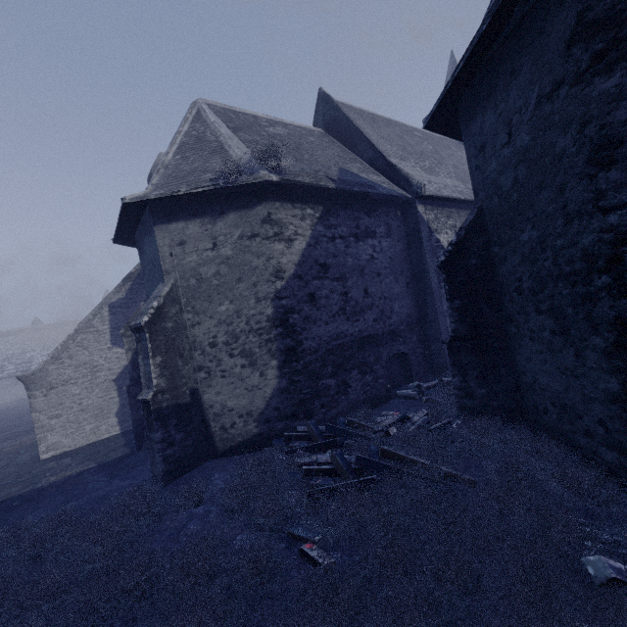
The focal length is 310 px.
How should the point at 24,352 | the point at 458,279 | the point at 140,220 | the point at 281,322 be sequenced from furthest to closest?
1. the point at 24,352
2. the point at 140,220
3. the point at 281,322
4. the point at 458,279

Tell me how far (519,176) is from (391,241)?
629 cm

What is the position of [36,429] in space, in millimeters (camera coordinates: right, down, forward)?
(-10442, 4380, 11828)

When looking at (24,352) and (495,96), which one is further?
(24,352)

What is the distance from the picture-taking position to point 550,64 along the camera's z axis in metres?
4.27

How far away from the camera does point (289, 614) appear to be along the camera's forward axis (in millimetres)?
3211

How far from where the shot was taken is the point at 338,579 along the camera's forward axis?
3.47 m

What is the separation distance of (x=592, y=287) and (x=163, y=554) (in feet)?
24.0

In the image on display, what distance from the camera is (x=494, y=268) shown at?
6695 millimetres

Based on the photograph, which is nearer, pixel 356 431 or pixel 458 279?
pixel 458 279

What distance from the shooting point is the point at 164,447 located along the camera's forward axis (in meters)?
7.82

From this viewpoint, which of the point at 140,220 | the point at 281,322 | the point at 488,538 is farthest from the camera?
the point at 140,220

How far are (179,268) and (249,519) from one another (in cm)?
635

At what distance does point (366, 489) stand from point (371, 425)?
2.74 meters

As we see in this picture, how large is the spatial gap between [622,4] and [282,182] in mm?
6924

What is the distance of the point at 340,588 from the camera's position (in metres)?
3.47

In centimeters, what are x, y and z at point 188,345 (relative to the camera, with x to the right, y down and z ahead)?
(-348, 89, 873)

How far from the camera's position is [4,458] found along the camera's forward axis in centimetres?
1308

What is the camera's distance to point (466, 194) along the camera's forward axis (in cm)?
1374

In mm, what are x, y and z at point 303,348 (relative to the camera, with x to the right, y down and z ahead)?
(-284, 961, 8664)

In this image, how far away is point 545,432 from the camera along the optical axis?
6.02 meters

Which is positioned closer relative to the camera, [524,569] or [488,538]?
[524,569]

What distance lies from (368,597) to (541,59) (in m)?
7.24
